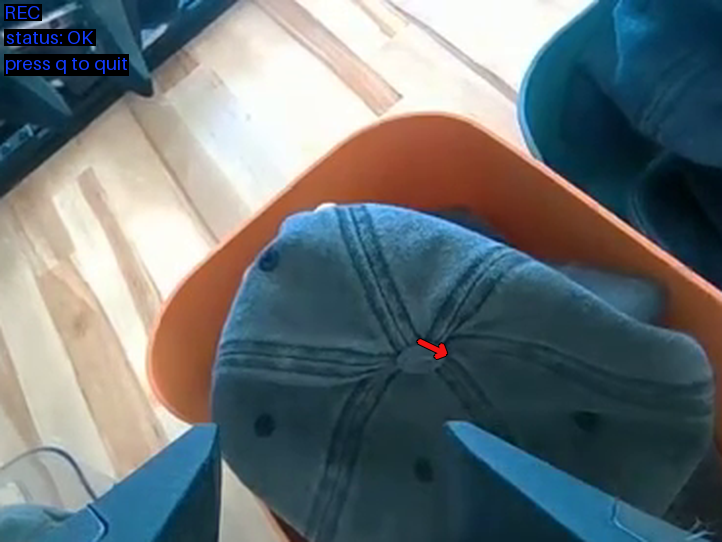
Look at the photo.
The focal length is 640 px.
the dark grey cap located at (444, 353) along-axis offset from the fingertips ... 104 mm.
